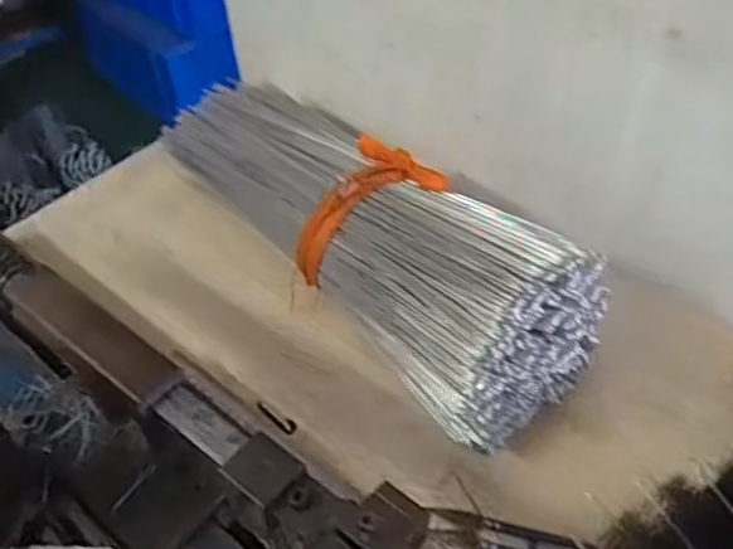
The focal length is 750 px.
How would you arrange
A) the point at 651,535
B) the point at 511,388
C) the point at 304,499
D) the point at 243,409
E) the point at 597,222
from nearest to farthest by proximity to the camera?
the point at 304,499 < the point at 651,535 < the point at 511,388 < the point at 243,409 < the point at 597,222

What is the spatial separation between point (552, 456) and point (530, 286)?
13.0 centimetres

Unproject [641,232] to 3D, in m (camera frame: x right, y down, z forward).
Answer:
(0.231, -0.035, 0.630)

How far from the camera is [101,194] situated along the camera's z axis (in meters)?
0.772

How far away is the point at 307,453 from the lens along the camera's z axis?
0.559 m

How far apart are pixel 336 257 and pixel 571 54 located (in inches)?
9.47

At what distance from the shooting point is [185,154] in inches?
30.51

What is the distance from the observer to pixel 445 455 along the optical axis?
0.556m

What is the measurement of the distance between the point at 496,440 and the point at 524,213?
26.3 centimetres

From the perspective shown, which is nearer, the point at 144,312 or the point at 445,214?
the point at 445,214

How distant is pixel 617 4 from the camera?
1.677 feet

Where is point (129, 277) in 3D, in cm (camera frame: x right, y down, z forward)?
(-22.1, 0.3, 69.8)

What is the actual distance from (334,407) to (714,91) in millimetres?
359

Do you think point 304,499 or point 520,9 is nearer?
point 304,499

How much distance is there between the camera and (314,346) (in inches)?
24.88

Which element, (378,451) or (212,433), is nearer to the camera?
(212,433)

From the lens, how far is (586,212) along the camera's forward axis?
0.657m

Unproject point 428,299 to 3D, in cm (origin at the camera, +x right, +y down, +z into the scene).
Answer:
(4.5, 1.8, 54.7)

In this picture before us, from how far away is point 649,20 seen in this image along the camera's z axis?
501mm

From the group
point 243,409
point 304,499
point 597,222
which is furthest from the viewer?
point 597,222

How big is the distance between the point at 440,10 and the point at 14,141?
183.2 cm

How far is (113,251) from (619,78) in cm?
47.4

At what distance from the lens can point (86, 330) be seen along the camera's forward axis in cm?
43.7
